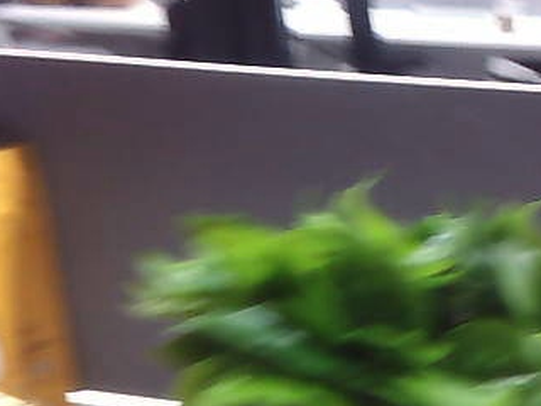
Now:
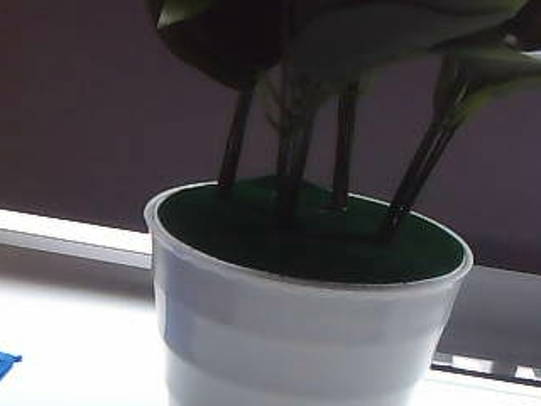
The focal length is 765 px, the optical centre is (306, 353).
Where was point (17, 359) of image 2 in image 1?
out of view
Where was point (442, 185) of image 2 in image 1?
hidden
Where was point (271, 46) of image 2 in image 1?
out of view
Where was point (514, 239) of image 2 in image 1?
out of view
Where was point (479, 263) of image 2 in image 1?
out of view
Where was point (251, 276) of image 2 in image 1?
out of view
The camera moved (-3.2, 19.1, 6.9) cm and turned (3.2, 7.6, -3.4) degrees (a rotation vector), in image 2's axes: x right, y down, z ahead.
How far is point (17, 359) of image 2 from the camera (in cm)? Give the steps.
Match in image 1: out of view, so can't triangulate
Estimated depth ≈ 48.1 cm
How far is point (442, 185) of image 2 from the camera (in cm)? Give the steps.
Match in image 1: hidden, so can't triangulate
Estimated depth ≈ 61.4 cm
